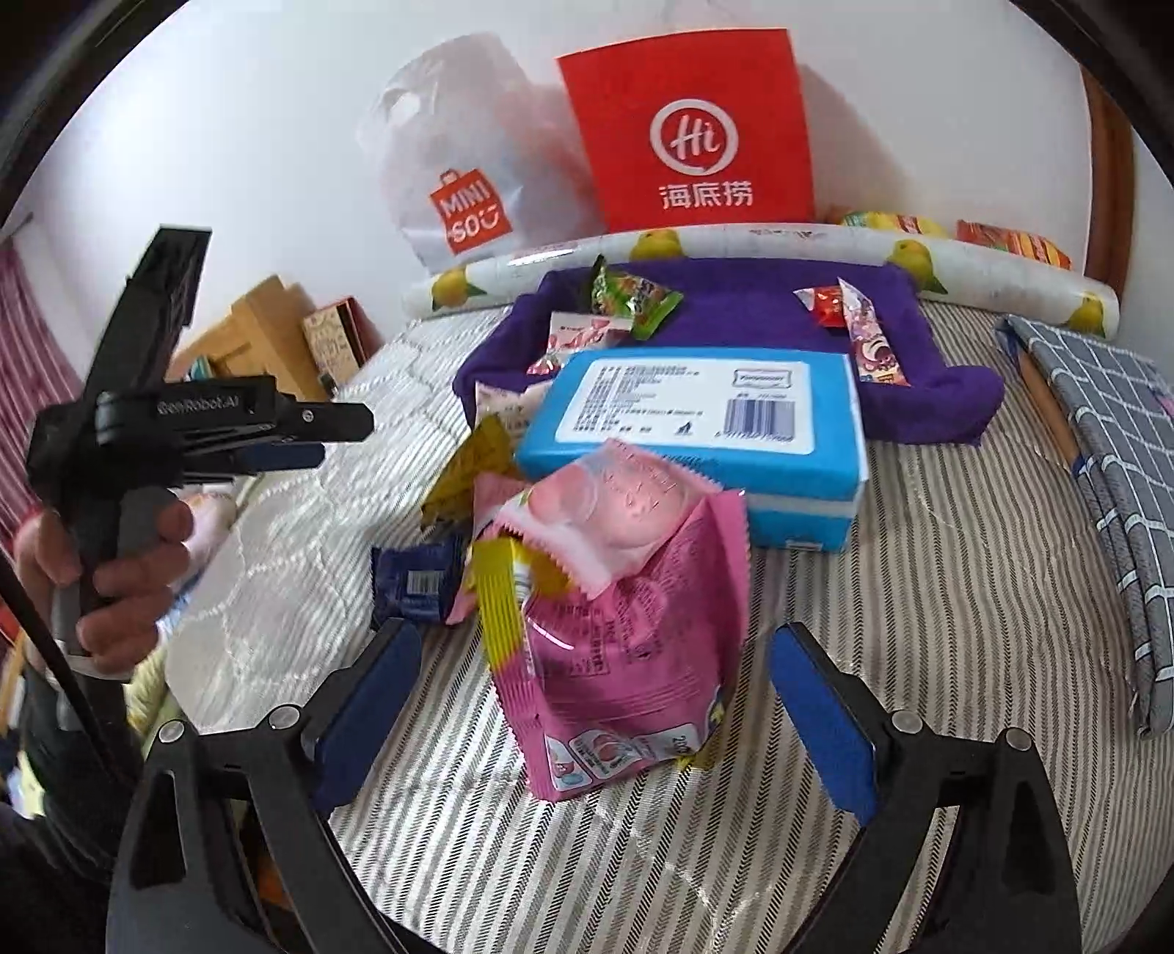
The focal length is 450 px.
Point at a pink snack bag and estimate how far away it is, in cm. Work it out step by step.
Pixel: (605, 511)
Edges: (567, 464), (654, 551)
Span in pixels = √((654 − 567)² + (551 − 464)²) = 123 px
True span ≈ 4.3 cm
Depth = focal length × true span / span in pixels = 450 × 4.3 / 123 = 15.7 cm
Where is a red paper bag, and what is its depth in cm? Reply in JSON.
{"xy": [695, 127], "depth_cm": 31.4}
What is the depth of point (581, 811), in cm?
14.7
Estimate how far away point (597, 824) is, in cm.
14.2
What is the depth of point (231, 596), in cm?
28.1
